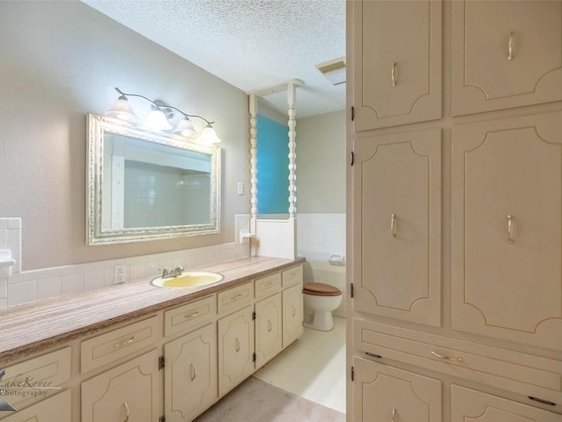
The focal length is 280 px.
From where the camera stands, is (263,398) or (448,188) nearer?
(448,188)

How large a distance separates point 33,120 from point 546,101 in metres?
2.21

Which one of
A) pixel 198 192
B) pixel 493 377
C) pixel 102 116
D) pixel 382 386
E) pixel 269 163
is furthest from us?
pixel 269 163

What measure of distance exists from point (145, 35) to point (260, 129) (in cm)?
150

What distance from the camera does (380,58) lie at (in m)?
1.17

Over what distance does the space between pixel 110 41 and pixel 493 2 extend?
2.02 metres

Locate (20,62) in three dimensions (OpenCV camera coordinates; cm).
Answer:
(-132, -75, 136)

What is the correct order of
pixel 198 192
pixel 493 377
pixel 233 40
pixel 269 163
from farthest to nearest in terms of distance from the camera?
pixel 269 163, pixel 198 192, pixel 233 40, pixel 493 377

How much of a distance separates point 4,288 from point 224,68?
213cm

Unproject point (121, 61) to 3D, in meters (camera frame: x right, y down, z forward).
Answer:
(-1.07, -0.99, 1.81)

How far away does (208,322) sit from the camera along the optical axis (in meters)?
1.72

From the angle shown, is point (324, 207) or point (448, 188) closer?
point (448, 188)

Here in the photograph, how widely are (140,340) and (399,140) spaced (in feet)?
4.97

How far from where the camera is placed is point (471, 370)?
3.34 ft

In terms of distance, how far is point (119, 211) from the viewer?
5.81 feet

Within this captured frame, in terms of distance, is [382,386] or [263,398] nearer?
[382,386]

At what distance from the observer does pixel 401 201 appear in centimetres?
114

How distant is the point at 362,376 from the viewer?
4.02ft

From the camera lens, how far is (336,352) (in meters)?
2.62

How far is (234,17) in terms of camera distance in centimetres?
176

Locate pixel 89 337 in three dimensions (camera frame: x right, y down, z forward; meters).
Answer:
(-0.81, 0.54, 1.15)

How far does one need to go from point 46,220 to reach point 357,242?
163cm

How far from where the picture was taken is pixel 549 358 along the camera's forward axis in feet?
3.02
